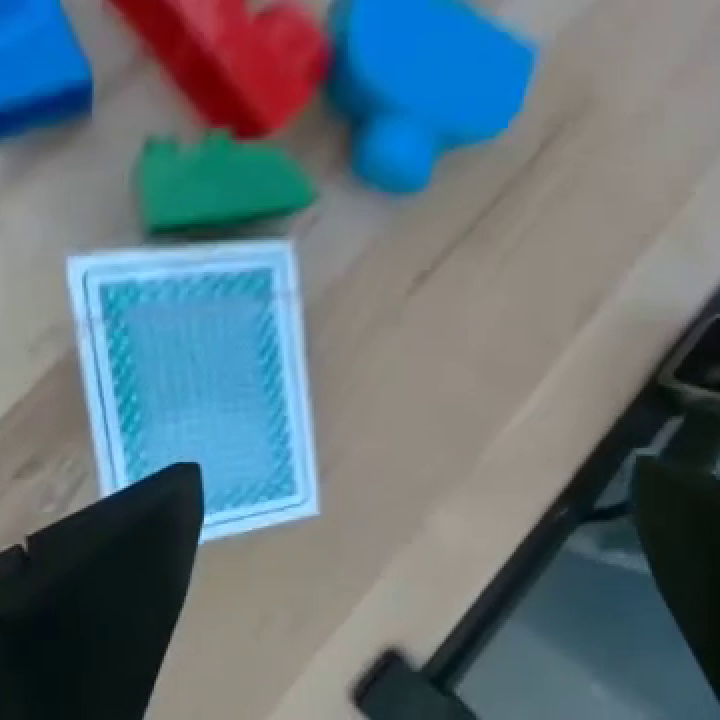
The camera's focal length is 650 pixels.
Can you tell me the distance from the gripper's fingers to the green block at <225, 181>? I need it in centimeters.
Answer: 10.5 cm
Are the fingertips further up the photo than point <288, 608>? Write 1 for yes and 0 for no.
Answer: 1
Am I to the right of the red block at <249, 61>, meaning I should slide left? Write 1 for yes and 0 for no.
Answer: 1
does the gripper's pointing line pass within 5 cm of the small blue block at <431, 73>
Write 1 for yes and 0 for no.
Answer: 0
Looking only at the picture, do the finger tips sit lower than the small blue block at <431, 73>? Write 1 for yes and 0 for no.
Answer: 1
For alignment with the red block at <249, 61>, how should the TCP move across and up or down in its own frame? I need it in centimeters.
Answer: left: 3.9 cm and up: 7.3 cm
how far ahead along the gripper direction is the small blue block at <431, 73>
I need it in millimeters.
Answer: 116 mm
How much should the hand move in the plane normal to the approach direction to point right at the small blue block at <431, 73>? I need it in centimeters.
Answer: right: 1.3 cm and up: 7.2 cm
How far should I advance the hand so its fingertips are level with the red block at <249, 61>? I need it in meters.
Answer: 0.095 m
